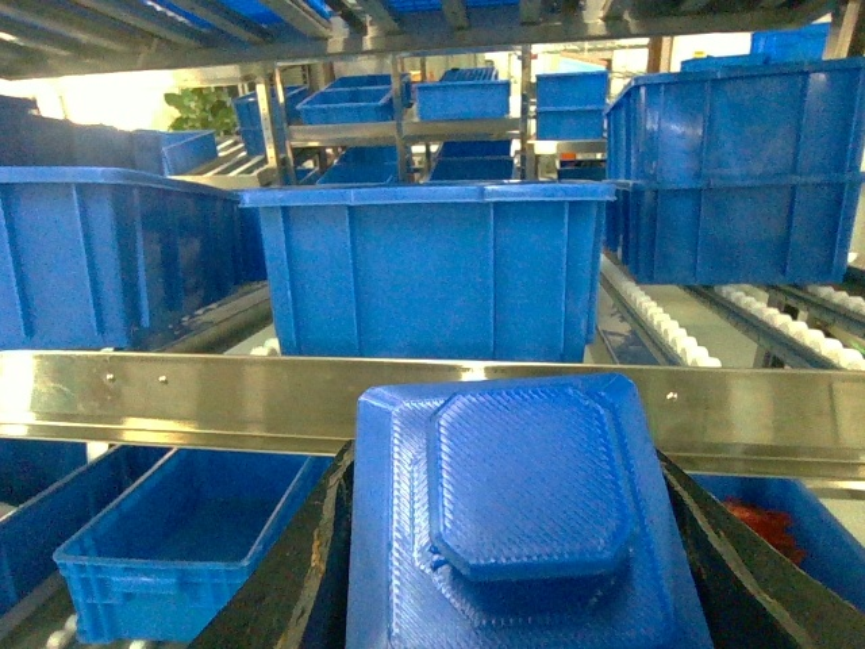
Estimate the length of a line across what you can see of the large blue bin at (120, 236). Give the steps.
Actual span ~ 16.9 cm
Edge pixels: (120, 171), (120, 346)
Apparent span = 346 - 171 = 175 px
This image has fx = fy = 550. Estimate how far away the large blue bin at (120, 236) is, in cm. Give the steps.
Depth = focal length * actual span / apparent span = 550 * 16.9 / 175 = 53.1 cm
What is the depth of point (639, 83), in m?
0.792
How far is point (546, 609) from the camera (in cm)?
6.2
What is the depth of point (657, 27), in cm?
112.5
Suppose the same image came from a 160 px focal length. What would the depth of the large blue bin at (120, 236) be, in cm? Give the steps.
Depth = focal length * actual span / apparent span = 160 * 16.9 / 175 = 15.5 cm
